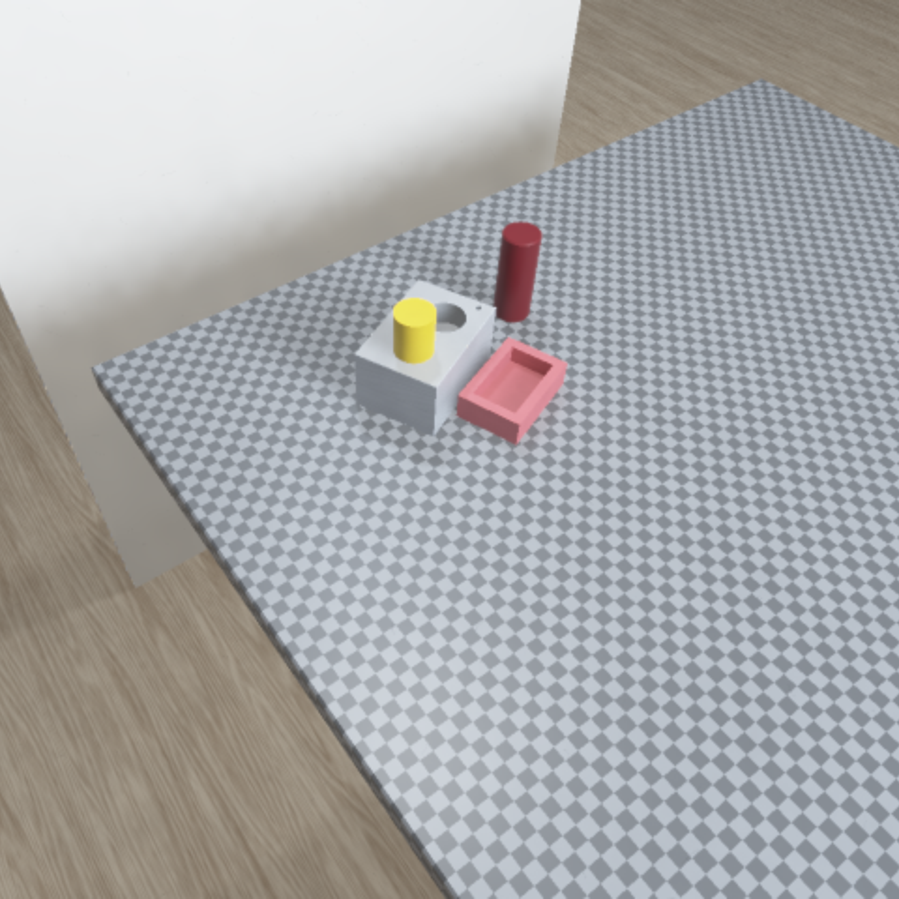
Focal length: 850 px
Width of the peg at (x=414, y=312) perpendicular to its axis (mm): 33
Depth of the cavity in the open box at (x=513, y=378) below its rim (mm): 16
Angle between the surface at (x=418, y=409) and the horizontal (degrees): 90
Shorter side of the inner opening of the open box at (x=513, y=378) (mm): 39
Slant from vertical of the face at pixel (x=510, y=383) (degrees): 90
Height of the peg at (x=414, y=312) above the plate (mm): 38
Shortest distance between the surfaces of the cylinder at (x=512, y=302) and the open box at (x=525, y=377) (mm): 45
